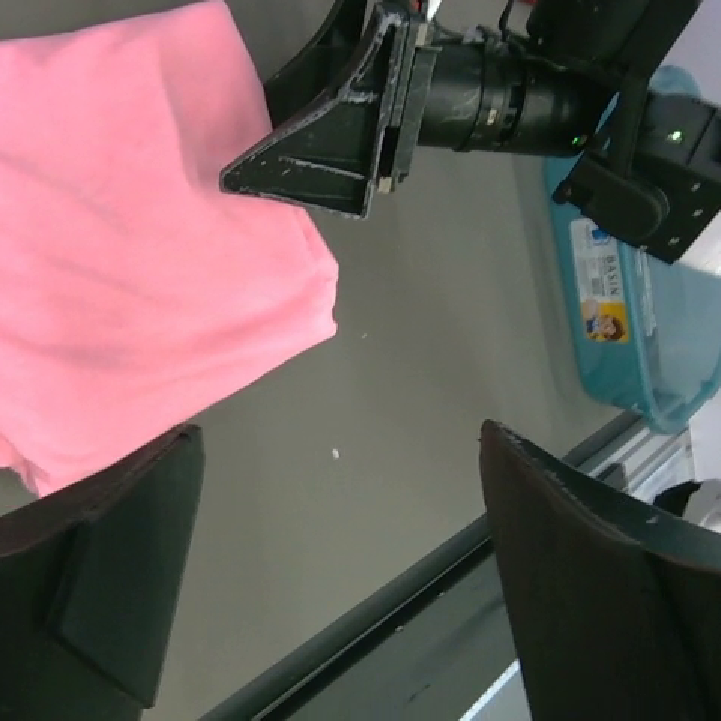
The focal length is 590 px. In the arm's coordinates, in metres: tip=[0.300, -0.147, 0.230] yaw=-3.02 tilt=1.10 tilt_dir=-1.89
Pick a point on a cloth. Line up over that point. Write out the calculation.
Cloth: at (45, 229)
Where the gripper would land: (110, 418)
Offset right in the picture ≈ -0.032 m
Offset up in the picture ≈ 0.089 m
Picture right, in the arm's axes = (cos(yaw), sin(yaw)) = (cos(-3.02), sin(-3.02)) = (-0.993, -0.121)
Picture up, in the arm's axes = (-sin(yaw), cos(yaw)) = (0.121, -0.993)
Move = offset right × picture right + offset up × picture up = -0.032 × (-0.993, -0.121) + 0.089 × (0.121, -0.993) = (0.043, -0.085) m
Target = tip + move = (0.300, -0.147) + (0.043, -0.085) = (0.343, -0.232) m
Length of the move = √(0.043² + (-0.085)²) = 0.095 m
Lined up before the move (within 0.02 m)? 0.095 ≥ 0.02, so no
